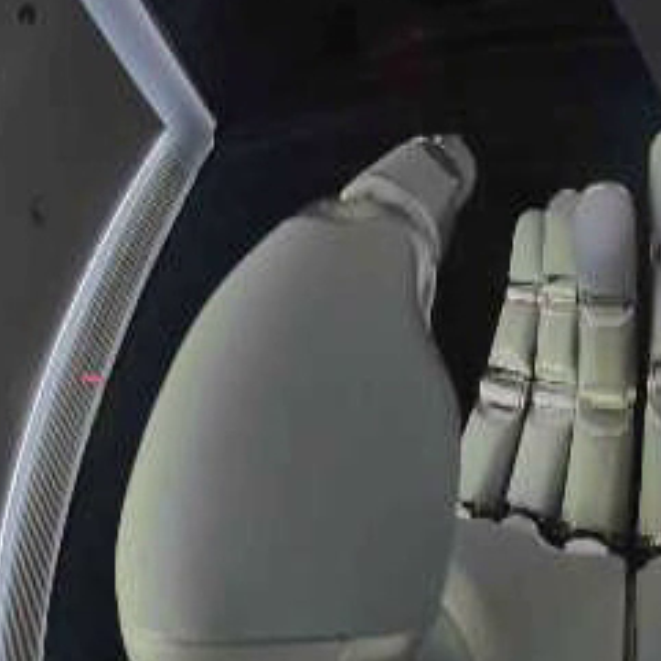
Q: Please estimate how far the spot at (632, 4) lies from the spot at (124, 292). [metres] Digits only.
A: 1.65
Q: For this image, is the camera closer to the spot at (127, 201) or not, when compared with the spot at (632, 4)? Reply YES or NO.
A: NO
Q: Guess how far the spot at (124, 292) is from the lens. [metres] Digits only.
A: 1.38
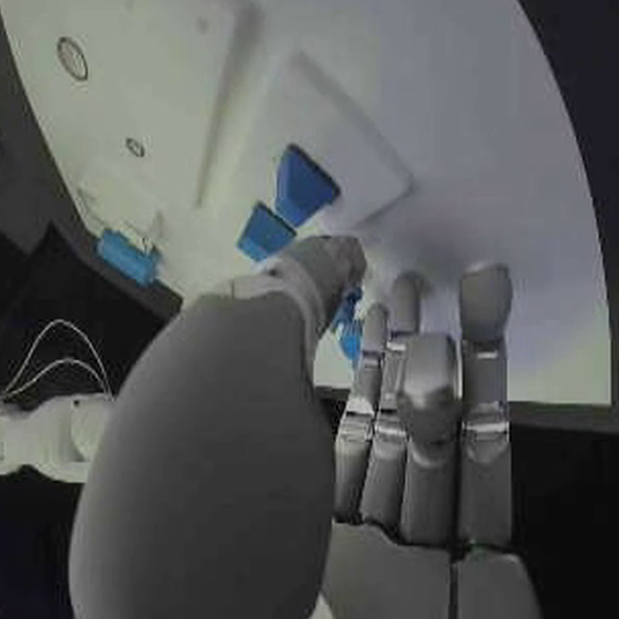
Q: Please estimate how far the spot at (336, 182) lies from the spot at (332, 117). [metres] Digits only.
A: 0.02
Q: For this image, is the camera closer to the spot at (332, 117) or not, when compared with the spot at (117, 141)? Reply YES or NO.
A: YES
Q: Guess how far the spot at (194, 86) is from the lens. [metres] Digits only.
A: 0.09
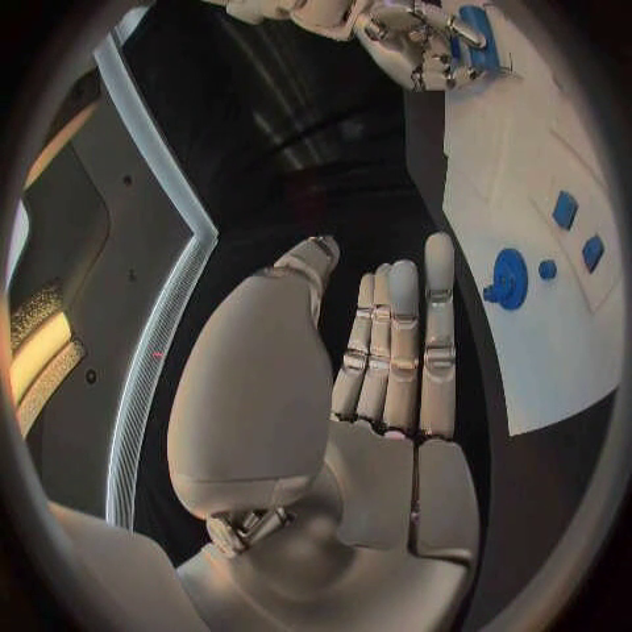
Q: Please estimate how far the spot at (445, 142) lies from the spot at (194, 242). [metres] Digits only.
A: 1.68
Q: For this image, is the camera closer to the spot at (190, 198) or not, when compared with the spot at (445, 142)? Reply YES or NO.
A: NO
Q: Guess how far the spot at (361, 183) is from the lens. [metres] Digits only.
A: 1.01
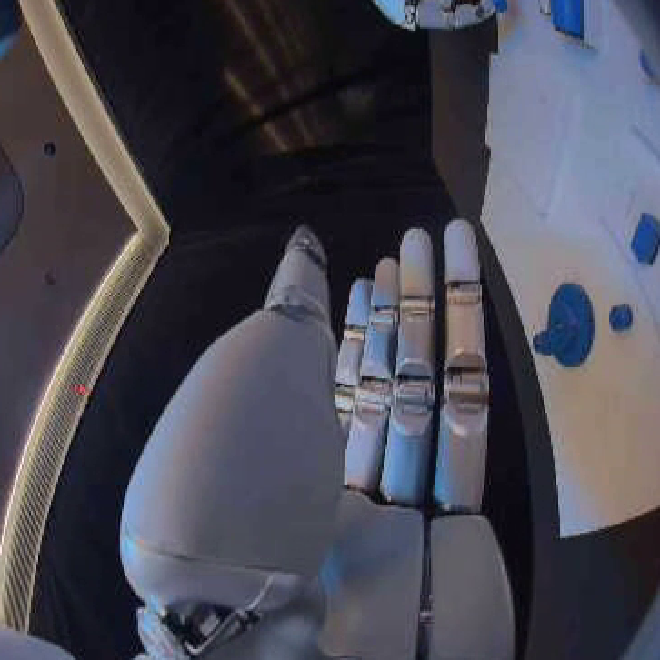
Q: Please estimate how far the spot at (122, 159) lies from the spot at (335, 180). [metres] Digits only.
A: 1.32
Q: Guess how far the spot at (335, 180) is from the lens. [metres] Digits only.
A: 1.10
